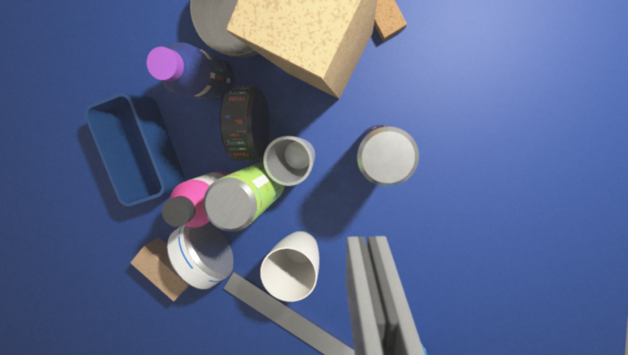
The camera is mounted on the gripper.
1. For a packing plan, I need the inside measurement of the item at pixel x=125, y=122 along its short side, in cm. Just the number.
6
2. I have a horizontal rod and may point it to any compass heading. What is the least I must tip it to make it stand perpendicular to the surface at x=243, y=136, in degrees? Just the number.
73
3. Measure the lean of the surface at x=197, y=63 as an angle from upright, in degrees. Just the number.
30
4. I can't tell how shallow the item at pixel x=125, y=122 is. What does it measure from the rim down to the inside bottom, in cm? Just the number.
5
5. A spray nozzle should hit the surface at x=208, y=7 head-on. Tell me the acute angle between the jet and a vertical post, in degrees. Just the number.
73
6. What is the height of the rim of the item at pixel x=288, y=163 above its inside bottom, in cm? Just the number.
7
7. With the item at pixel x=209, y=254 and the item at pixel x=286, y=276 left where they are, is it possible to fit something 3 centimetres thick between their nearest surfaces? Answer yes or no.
Yes.
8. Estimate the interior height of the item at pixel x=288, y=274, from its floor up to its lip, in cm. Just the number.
8
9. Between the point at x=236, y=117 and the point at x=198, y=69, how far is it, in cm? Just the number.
6
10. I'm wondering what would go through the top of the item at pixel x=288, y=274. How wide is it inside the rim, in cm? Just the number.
6
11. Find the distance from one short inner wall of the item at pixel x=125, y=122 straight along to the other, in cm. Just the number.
12
